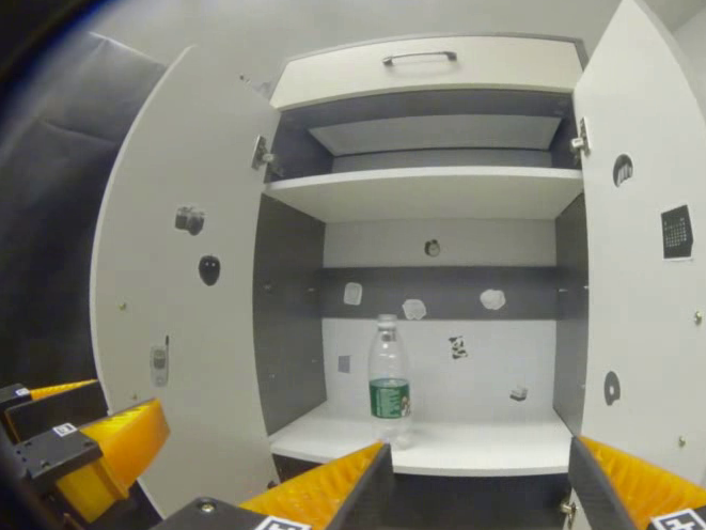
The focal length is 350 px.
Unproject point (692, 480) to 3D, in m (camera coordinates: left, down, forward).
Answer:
(-0.200, 0.158, 0.089)

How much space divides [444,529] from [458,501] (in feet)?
0.315

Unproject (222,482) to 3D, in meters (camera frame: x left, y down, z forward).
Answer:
(0.205, 0.294, 0.339)

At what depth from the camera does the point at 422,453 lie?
1.365 ft

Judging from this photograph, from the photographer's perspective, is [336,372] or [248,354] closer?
[248,354]

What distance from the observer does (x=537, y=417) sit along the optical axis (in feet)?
1.644

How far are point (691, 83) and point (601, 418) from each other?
391 mm

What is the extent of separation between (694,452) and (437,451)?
376mm

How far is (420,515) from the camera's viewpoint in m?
0.499

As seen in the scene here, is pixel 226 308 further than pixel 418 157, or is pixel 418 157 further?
pixel 418 157

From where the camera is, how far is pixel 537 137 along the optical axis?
605 mm

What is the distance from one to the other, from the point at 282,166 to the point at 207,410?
0.444 m

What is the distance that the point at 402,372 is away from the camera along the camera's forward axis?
19.92 inches

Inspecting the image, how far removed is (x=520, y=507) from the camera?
0.456 meters

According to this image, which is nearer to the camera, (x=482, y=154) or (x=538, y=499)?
(x=538, y=499)

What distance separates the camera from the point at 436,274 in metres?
0.681

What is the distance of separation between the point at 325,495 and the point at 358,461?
0.030 meters

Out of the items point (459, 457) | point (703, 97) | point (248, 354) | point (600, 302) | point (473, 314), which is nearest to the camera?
point (703, 97)

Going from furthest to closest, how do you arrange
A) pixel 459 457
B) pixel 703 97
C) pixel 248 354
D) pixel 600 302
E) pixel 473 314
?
pixel 473 314 > pixel 248 354 > pixel 459 457 > pixel 600 302 > pixel 703 97

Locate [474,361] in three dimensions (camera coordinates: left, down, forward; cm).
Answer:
(-23.9, 22.2, 62.9)

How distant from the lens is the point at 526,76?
0.406 m

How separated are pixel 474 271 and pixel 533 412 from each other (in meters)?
0.346

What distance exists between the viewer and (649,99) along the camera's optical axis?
17.6cm
